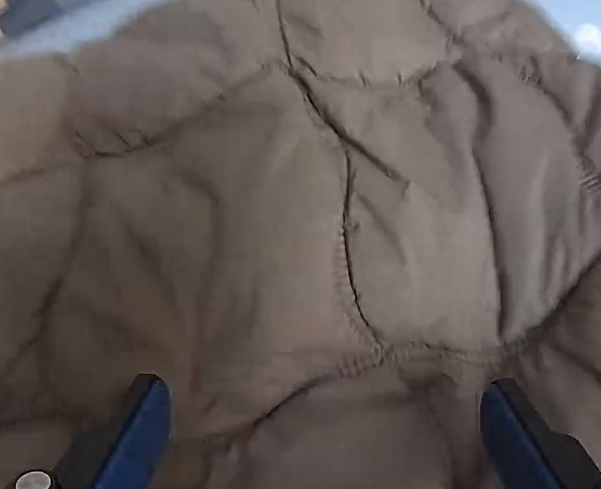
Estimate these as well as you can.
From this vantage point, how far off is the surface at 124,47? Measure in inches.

About 6.8 inches.

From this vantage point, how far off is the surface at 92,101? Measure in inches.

About 6.6 inches.

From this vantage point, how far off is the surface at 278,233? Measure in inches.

About 5.1 inches.

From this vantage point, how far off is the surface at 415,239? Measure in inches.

About 5.1 inches.

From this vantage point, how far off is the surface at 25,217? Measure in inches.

About 5.8 inches.

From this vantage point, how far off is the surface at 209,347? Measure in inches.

About 4.9 inches.

